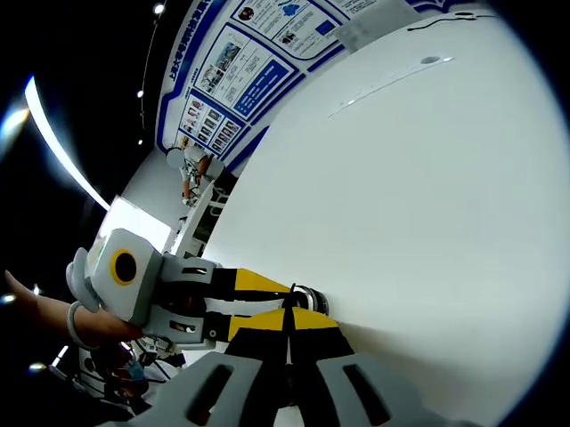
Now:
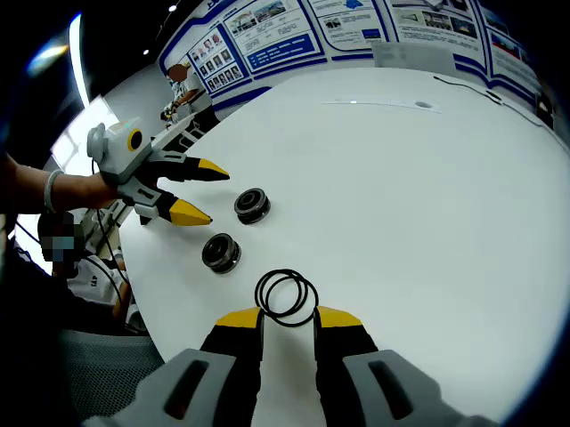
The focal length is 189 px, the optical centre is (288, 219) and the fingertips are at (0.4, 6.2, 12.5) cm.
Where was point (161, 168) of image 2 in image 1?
[185, 289]
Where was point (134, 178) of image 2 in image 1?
[157, 307]
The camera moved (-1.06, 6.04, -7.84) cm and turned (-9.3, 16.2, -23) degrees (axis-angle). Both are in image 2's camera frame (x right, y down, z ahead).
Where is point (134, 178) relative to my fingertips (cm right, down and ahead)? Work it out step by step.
Match in image 1: (157, 307)
Lens distortion: too large to triangulate
Depth by eye ≈ 17.7 cm
Right of the camera ≈ -19.6 cm
Down from the camera ≈ -5.3 cm
From the fingertips = (right, down, depth) - fingertips = (-19.6, -5.3, 17.7) - (0.4, 6.2, 12.5) = (-20.0, -11.5, 5.2) cm
Between the fingers? no
